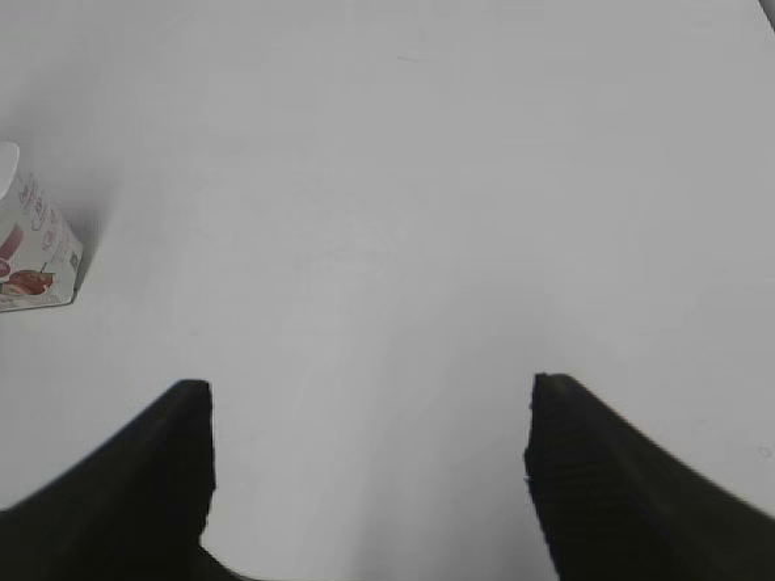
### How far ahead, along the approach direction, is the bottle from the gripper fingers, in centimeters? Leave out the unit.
26.4

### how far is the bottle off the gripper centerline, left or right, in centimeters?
20.5 left

